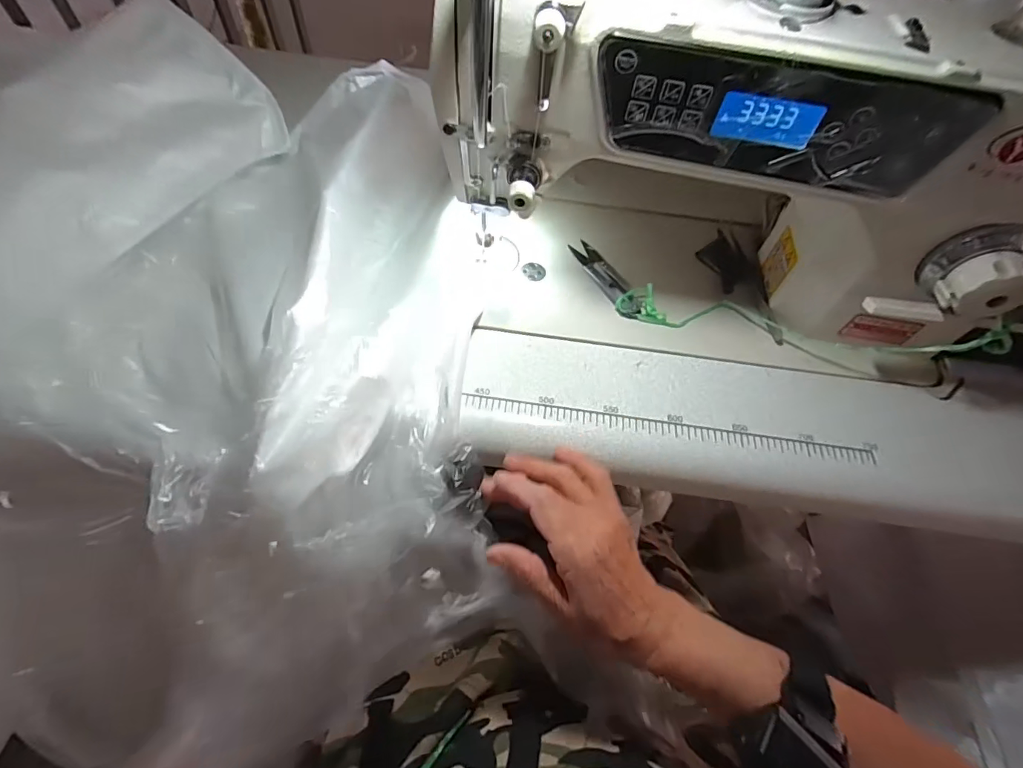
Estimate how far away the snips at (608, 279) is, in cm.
44.6
